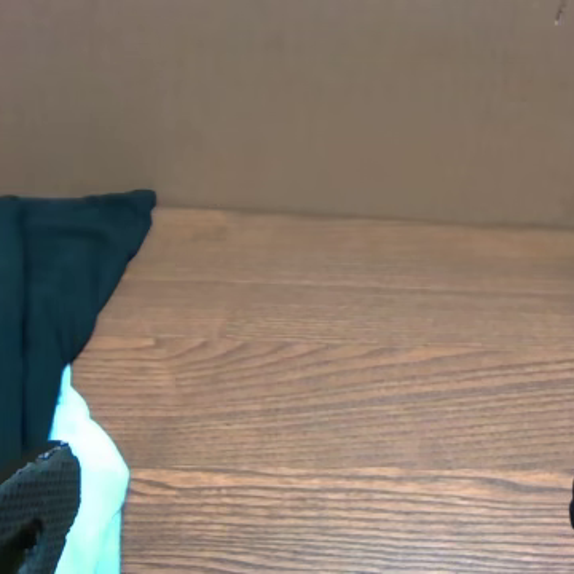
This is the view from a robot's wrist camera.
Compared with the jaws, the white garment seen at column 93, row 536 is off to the left.
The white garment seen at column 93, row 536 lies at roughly twenty-five centimetres from the camera.
